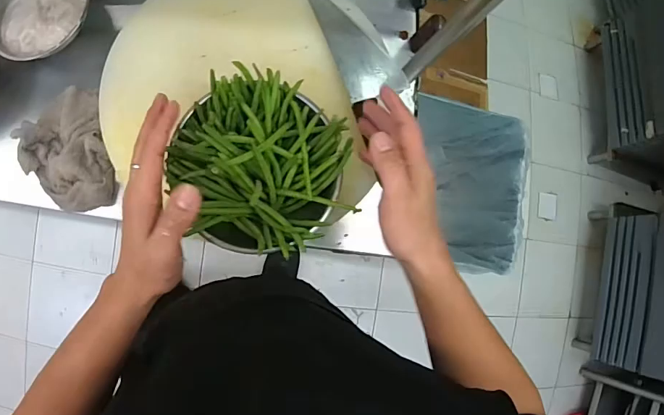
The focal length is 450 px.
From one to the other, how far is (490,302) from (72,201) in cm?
142.0

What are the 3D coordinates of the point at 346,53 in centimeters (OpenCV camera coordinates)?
(2.3, -18.7, 52.5)

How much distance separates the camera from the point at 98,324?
0.341 m

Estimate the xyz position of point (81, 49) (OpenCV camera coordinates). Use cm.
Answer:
(-37.1, -24.5, 56.7)

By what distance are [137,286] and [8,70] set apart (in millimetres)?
465

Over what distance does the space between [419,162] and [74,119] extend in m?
0.466

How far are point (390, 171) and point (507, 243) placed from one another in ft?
2.138

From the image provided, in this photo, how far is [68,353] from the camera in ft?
1.091

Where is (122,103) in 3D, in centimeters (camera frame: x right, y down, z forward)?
(-24.2, -12.4, 47.2)

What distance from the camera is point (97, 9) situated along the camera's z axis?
574 millimetres

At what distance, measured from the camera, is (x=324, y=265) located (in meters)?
1.485

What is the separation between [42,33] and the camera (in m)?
0.496

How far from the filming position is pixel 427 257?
38.2 cm

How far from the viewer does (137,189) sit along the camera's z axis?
0.338 meters

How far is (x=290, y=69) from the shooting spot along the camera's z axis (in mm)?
515

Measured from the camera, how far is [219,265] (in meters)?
1.356
